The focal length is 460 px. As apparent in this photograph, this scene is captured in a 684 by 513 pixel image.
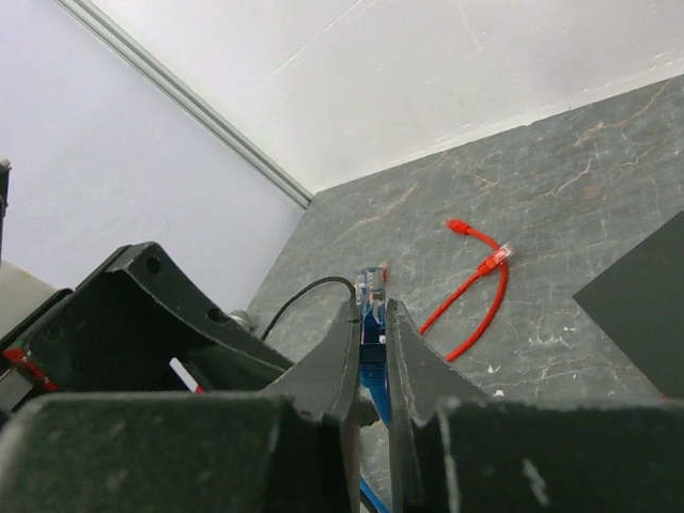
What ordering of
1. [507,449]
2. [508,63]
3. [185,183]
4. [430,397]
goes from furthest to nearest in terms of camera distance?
[185,183] → [508,63] → [430,397] → [507,449]

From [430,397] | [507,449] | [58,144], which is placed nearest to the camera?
[507,449]

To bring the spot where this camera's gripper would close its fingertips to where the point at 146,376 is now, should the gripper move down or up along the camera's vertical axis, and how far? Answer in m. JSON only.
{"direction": "down", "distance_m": 0.031}

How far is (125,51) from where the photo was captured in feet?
2.789

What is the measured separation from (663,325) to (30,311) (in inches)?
13.17

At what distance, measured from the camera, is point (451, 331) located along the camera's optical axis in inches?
17.74

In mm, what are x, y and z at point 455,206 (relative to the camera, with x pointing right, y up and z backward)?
(146, 63, -577)

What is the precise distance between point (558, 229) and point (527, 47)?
22.4cm

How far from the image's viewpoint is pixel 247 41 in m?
0.721

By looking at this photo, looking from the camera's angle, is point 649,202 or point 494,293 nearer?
point 649,202

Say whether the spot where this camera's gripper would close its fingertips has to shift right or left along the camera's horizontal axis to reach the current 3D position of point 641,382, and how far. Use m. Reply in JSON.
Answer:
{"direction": "right", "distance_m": 0.189}

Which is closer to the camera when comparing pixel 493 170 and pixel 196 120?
pixel 493 170

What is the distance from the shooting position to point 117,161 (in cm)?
84.3

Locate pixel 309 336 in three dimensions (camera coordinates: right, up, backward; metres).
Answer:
(-0.044, -0.111, -0.652)

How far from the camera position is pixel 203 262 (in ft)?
3.001

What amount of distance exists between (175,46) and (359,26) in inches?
15.16

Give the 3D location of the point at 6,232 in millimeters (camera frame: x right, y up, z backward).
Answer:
(-514, 37, -752)

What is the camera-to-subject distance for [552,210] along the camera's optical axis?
0.447 metres

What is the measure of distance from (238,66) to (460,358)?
61.3 centimetres

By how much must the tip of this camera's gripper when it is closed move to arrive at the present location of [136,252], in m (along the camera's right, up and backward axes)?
(-0.093, 0.019, -0.041)

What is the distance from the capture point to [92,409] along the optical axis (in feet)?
0.116

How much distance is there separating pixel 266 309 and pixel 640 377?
2.027 ft

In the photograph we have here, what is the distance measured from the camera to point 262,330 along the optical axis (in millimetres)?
777

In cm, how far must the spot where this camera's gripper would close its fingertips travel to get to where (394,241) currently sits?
49.3

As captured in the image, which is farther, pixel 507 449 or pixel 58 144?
pixel 58 144

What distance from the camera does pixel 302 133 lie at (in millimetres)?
852

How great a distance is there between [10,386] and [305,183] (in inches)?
34.29
